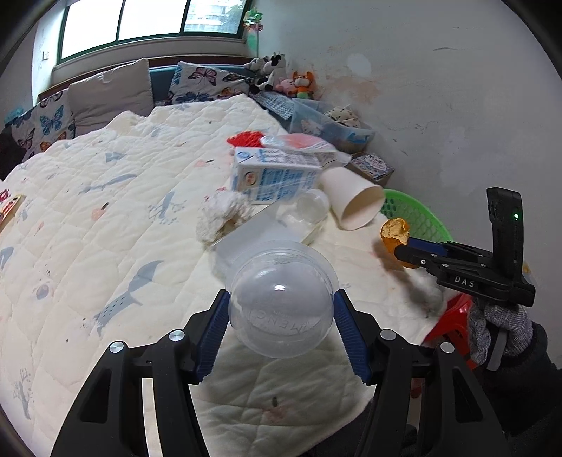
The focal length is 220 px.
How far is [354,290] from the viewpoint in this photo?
0.23 meters

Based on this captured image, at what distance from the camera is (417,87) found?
0.71 meters

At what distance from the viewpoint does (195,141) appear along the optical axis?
0.36 meters

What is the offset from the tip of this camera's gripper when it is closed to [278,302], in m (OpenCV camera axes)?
(0.000, -0.005, -0.030)

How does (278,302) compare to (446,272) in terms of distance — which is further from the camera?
(446,272)

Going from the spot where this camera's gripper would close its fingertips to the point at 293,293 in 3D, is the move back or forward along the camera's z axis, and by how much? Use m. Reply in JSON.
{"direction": "back", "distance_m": 0.028}

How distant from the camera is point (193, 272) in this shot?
0.649 ft

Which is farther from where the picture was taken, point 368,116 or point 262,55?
point 262,55

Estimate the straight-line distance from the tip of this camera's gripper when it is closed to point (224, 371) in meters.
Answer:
0.09

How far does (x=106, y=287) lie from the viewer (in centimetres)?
15.8

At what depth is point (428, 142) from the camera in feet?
2.62

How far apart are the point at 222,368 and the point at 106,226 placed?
0.21m

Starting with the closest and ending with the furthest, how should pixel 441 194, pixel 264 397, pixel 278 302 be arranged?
pixel 278 302 → pixel 264 397 → pixel 441 194

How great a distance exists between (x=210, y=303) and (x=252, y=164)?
0.500 ft

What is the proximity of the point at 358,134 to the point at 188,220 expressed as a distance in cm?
100.5

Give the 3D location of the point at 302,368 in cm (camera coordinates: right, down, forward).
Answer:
(2.0, 11.1, 16.1)

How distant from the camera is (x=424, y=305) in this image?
0.773 ft

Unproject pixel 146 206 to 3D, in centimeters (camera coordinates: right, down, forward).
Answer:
(-16.9, -4.2, 23.4)

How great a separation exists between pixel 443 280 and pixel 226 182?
295 millimetres

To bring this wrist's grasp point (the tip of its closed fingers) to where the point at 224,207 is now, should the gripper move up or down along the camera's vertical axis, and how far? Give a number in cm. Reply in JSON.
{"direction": "up", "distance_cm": 6.3}

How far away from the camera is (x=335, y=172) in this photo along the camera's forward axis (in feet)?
0.96

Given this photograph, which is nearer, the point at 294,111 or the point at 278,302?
the point at 278,302

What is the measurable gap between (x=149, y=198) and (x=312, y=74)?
5.000ft

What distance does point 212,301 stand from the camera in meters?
0.18

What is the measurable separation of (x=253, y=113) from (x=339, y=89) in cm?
96.6

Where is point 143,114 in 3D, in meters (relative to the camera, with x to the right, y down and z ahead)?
(-0.904, -0.831, 1.042)

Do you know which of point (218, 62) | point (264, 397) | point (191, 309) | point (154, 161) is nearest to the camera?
point (264, 397)
